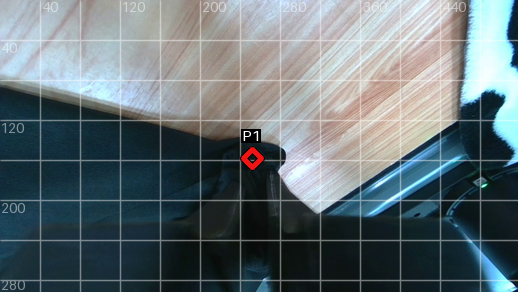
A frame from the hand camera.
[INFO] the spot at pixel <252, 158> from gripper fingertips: 0.015m
